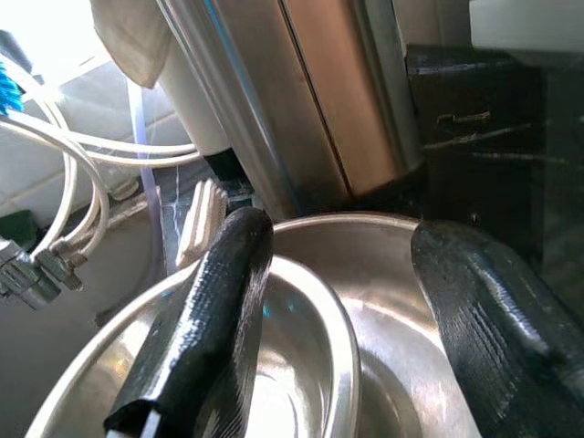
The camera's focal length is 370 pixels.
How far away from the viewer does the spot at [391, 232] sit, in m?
Around 0.161 m.

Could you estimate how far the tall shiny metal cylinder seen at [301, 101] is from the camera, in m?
It's about 0.199 m away.

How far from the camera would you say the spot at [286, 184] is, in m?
0.225 m.

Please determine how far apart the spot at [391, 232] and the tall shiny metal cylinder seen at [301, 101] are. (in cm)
About 8.8 cm.

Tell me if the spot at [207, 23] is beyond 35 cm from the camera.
no

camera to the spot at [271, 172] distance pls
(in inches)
About 8.7 in from the camera.

